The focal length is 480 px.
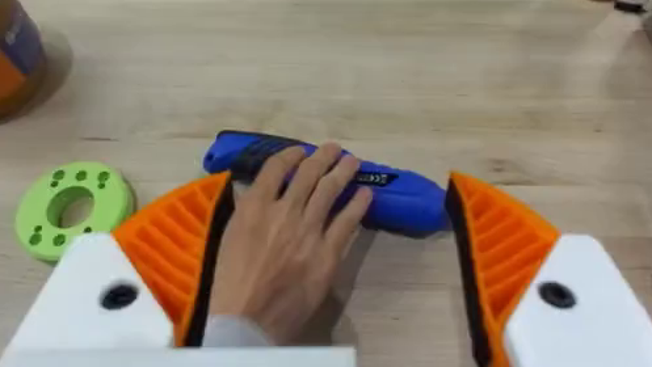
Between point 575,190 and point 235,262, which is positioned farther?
point 575,190

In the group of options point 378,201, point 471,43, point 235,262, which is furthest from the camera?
point 471,43

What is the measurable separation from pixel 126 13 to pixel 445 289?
399 millimetres

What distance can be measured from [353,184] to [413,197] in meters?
0.049

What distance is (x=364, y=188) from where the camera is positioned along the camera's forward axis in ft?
1.204

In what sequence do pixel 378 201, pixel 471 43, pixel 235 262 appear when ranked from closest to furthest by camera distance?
1. pixel 235 262
2. pixel 378 201
3. pixel 471 43

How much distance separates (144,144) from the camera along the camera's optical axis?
0.440m

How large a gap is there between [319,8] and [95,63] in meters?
0.222

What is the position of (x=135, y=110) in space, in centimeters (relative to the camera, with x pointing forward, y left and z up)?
(44.5, 17.7, 6.8)

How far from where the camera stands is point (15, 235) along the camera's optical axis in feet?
1.380

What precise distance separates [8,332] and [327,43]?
0.380 m

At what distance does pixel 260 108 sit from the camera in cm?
45.3

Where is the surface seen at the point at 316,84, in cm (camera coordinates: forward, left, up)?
(46.0, 0.9, 9.6)

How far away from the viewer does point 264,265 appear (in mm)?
309

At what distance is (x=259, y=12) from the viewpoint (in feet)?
1.539

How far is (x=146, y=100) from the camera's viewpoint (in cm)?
44.7

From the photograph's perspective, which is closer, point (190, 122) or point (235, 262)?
point (235, 262)

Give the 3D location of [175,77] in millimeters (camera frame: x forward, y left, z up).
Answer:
(453, 143, 101)

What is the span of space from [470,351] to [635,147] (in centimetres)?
25.7

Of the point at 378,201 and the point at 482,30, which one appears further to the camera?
the point at 482,30

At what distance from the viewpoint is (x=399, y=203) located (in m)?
0.386

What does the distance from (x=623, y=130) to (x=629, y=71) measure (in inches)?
2.51

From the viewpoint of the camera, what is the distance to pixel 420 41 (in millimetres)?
474
